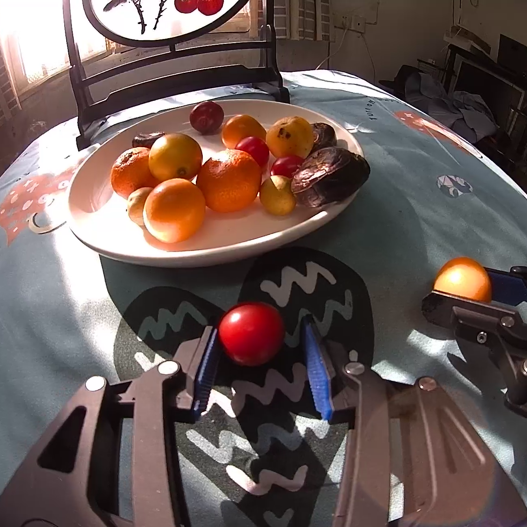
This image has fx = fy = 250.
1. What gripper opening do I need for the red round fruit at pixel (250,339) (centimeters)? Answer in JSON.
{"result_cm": 3.0}
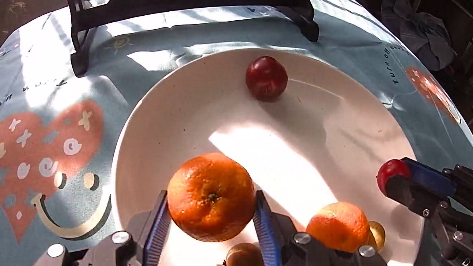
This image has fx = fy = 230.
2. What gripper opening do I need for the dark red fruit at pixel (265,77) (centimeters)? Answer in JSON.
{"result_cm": 4.0}
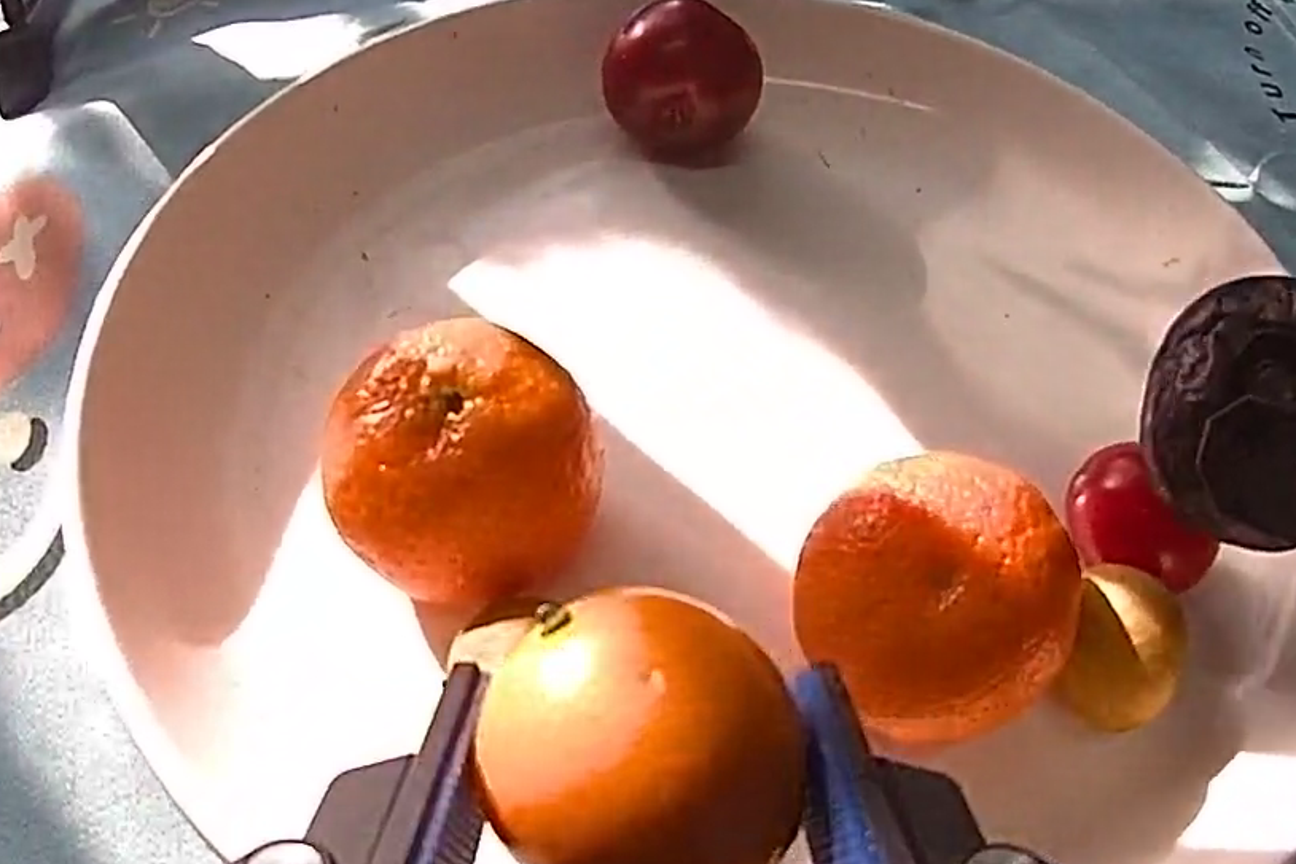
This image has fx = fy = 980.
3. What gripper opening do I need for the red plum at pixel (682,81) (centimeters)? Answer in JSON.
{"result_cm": 4.1}
